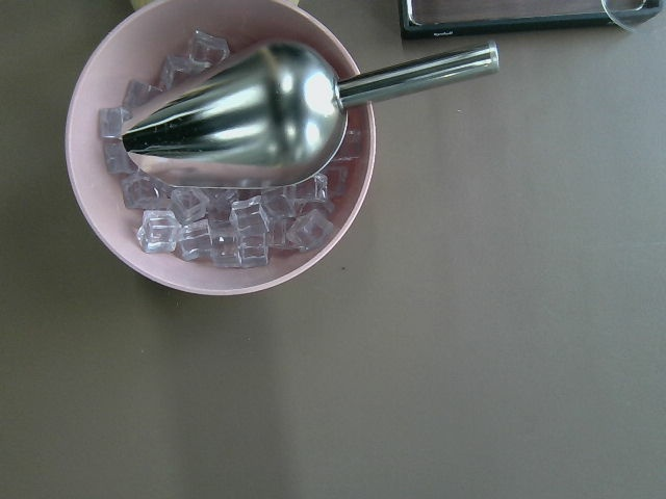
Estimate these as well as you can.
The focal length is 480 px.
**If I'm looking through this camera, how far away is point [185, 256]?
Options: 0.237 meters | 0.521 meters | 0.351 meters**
0.351 meters

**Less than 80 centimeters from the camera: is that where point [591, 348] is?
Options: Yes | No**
Yes

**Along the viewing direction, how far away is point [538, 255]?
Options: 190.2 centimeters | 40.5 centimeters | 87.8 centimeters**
40.5 centimeters

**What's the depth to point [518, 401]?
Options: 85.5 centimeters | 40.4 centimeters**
40.4 centimeters

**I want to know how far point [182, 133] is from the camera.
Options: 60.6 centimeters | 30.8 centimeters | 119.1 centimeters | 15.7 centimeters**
30.8 centimeters

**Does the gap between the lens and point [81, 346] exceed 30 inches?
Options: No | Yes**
No

